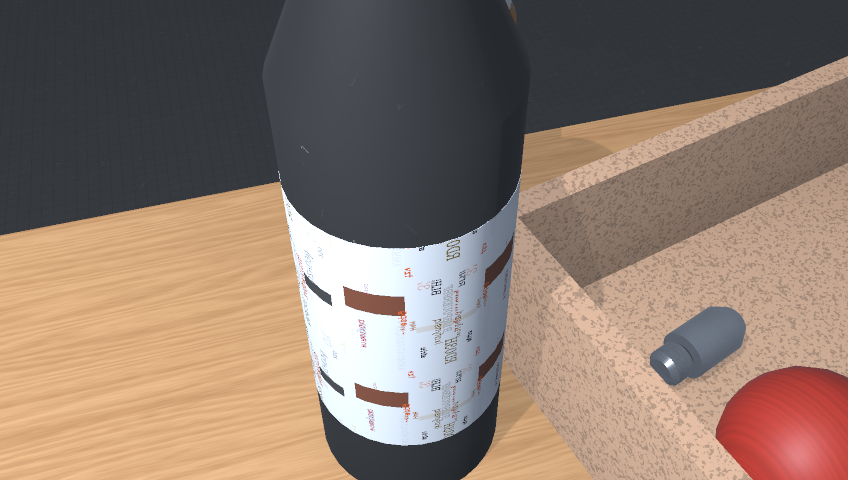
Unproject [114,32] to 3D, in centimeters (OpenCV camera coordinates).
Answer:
(-78.7, -52.8, 222.3)

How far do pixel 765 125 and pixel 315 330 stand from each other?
245mm

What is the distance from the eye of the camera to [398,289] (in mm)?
262

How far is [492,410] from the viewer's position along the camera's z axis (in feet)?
1.152

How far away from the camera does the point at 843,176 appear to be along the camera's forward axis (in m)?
0.482

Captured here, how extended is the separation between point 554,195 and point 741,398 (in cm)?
11.0

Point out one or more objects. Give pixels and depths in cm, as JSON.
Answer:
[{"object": "plug", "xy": [699, 344], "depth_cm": 37.9}]

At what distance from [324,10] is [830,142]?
34.5cm

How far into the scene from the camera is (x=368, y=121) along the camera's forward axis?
22.0 centimetres

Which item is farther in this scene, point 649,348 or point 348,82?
point 649,348

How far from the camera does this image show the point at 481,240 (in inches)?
10.21

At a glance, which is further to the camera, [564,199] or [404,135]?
[564,199]

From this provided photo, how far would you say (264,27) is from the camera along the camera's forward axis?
2.233 metres

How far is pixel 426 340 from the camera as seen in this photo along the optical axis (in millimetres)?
282

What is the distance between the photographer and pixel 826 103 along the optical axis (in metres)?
0.432

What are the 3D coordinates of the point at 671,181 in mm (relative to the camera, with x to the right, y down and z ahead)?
(115, -27, 406)

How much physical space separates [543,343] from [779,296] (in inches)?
5.59

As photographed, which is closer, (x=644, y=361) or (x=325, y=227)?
(x=325, y=227)
